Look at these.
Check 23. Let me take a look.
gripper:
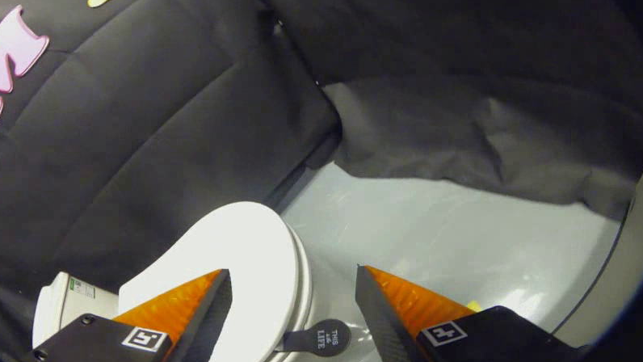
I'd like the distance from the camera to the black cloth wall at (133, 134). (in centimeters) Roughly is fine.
about 54 cm
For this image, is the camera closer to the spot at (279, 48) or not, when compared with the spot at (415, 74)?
no
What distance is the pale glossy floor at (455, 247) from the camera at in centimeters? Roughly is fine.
about 51 cm
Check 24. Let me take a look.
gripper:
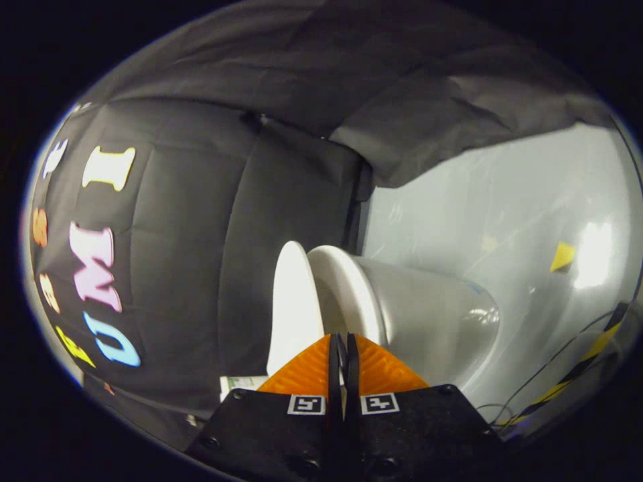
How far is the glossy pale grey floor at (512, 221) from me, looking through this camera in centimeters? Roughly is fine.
about 31 cm
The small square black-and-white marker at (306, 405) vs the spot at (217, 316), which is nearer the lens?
the small square black-and-white marker at (306, 405)
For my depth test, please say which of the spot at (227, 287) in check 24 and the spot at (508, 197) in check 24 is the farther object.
the spot at (227, 287) in check 24
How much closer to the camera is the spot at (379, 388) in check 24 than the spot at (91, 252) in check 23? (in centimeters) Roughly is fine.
50 cm
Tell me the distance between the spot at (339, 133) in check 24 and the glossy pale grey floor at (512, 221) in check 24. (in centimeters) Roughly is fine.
about 65 cm
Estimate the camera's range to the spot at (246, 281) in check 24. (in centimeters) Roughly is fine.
about 71 cm
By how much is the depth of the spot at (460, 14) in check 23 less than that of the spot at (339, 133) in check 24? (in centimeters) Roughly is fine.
33 cm
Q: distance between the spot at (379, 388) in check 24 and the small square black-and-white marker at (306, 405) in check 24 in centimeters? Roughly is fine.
about 3 cm
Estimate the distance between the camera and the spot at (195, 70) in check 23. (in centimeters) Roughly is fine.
about 57 cm
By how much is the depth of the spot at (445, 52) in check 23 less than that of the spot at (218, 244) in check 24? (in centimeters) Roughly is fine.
17 cm
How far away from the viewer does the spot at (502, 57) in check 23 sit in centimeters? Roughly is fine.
about 41 cm
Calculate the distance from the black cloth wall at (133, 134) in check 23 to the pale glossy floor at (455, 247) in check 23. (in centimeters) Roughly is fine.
about 82 cm
